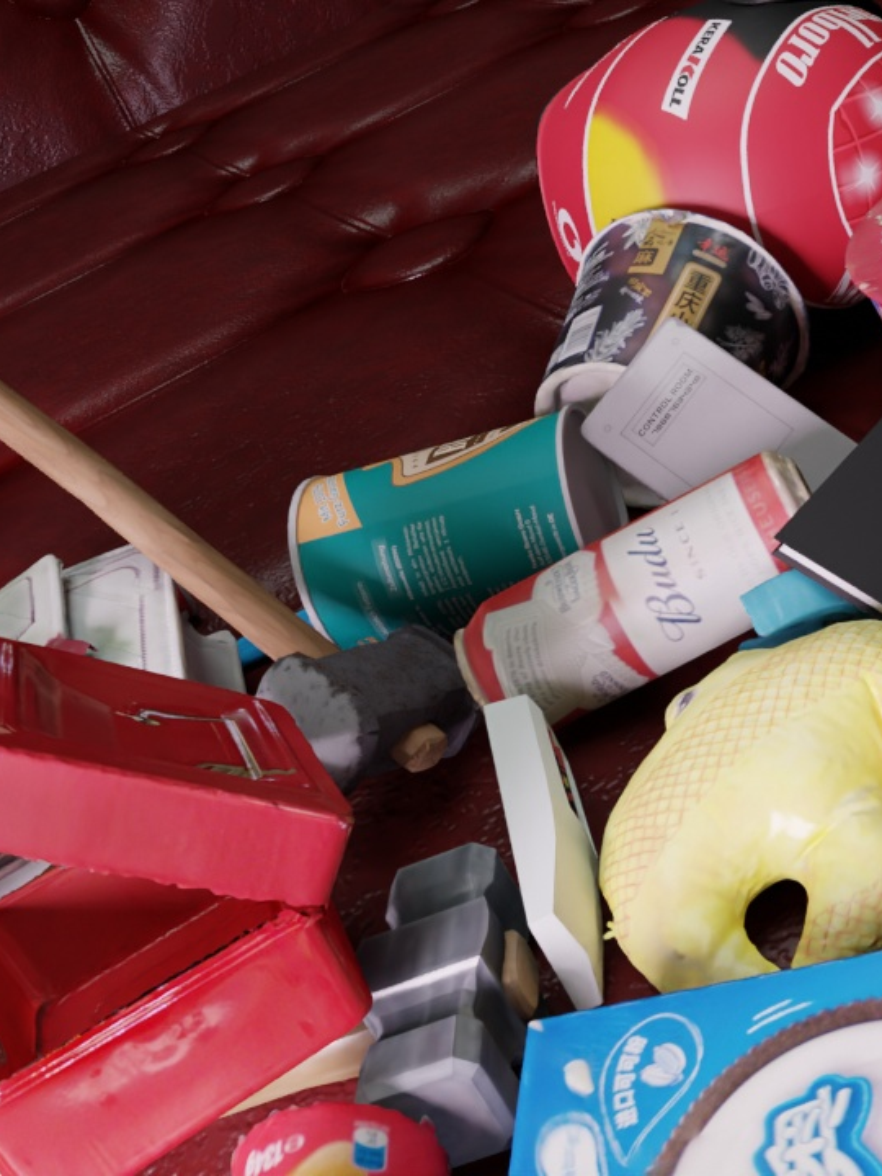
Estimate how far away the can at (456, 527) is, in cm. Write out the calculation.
Opposite edges: (295, 581), (621, 491)
True size ≈ 17.0 cm
Apparent size = √((621 - 295)² + (581 - 491)²) = 338 px
Focal length ≈ 1500 px
Depth = focal length × true size / apparent size = 1500 × 17.0 / 338 = 75.4 cm
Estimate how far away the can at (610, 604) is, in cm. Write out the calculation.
Opposite edges: (463, 677), (808, 491)
True size ≈ 17.3 cm
Apparent size = √((808 - 463)² + (677 - 491)²) = 392 px
Depth = focal length × true size / apparent size = 1500 × 17.3 / 392 = 66.2 cm
